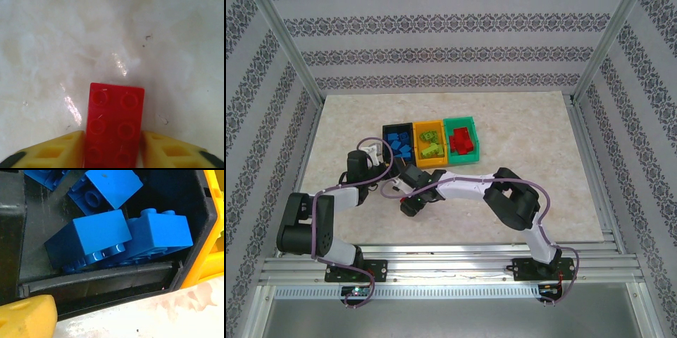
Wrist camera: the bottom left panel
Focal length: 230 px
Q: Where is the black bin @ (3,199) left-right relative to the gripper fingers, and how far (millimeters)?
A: 41 millimeters to the left
